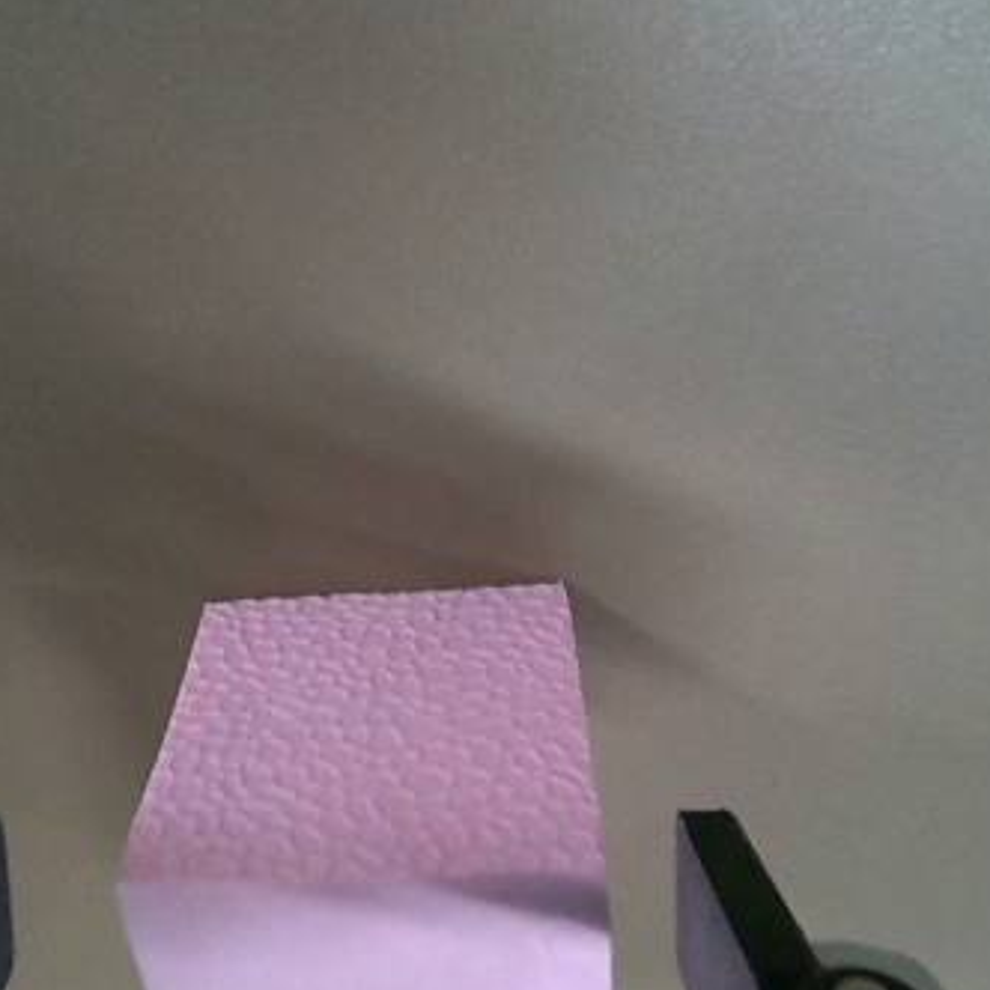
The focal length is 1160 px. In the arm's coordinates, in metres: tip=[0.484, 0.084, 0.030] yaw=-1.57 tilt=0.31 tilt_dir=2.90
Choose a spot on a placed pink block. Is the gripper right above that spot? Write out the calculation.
Placed pink block: pixel (365, 890)
Where the gripper would land: (345, 830)
Error right in the picture ≈ 0.006 m
Error up in the picture ≈ 0.018 m, ignoring height (the point only appears below the landing spot because of the viewpoint)
Picture right, in the arm's axes = (cos(yaw), sin(yaw)) = (cos(-1.57), sin(-1.57)) = (0.001, -1.000)
Picture up, in the arm's axes = (-sin(yaw), cos(yaw)) = (1.000, 0.001)
Move = error right * picture right + error up * picture up = 0.006 * (0.001, -1.000) + 0.018 * (1.000, 0.001) = (0.018, -0.006) m
Target = tip + move = (0.484, 0.084) + (0.018, -0.006) = (0.502, 0.078) m
Distance to move = sqrt(0.018^2 + (-0.006)^2) = 0.019 m
Lined up (within 0.02 m)? 0.019 < 0.02, so yes
